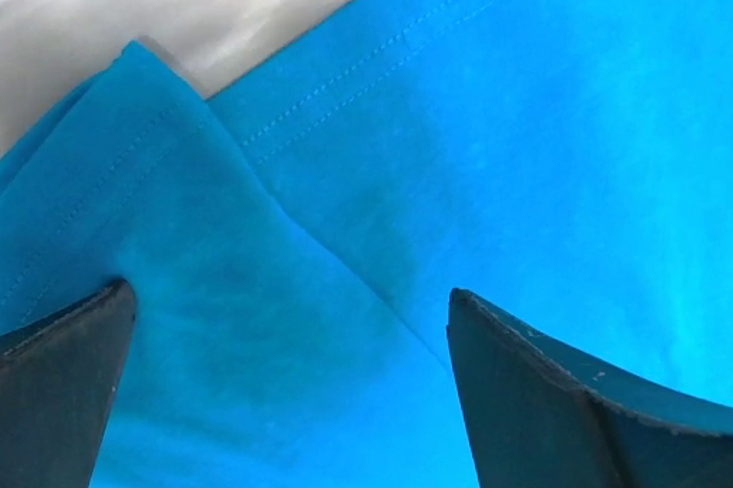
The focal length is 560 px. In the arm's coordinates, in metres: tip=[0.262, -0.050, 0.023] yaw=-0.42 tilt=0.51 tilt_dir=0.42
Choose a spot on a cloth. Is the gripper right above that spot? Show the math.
Cloth: pixel (281, 243)
Going straight down, the gripper lands at: (275, 278)
Gap right in the image: about 0.002 m
Gap up in the image: about 0.010 m
Image right, in the arm's axes = (cos(yaw), sin(yaw)) = (cos(-0.42), sin(-0.42)) = (0.913, -0.408)
Image up, in the arm's axes = (-sin(yaw), cos(yaw)) = (0.408, 0.913)
Move = gap right * image right + gap up * image up = 0.002 * (0.913, -0.408) + 0.010 * (0.408, 0.913) = (0.006, 0.008) m
New position = tip + move = (0.262, -0.050) + (0.006, 0.008) = (0.268, -0.042) m
Length of the move = sqrt(0.006^2 + 0.008^2) = 0.010 m
Lined up (within 0.02 m)? 0.010 < 0.02, so yes
